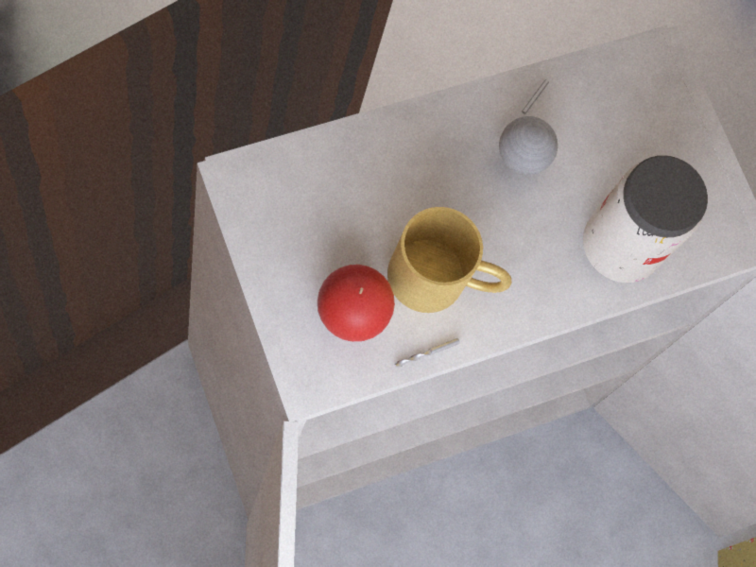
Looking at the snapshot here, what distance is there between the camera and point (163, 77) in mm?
1984

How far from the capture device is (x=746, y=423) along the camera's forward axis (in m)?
1.724

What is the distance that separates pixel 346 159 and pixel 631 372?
0.615 metres

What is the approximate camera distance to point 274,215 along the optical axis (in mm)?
1382

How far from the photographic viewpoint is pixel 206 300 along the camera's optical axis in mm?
1649

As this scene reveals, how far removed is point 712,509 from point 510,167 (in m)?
0.777

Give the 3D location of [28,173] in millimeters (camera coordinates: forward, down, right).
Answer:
(1986, -150, -475)

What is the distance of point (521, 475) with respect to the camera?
201.1 centimetres

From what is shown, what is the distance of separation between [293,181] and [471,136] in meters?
0.183

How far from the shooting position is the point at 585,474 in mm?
2024

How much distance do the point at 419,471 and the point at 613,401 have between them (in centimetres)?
28.1

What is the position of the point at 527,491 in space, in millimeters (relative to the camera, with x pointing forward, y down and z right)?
(2005, 286, 206)

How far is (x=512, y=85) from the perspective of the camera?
1.459 metres

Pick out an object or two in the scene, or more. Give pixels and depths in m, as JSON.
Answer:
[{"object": "ball", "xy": [528, 146], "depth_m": 1.381}]

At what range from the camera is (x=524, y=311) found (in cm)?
138.8

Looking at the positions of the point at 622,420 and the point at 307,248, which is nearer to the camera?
the point at 307,248

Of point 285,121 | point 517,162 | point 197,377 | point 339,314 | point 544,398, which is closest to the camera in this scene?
point 339,314

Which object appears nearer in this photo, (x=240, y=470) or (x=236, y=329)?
(x=236, y=329)
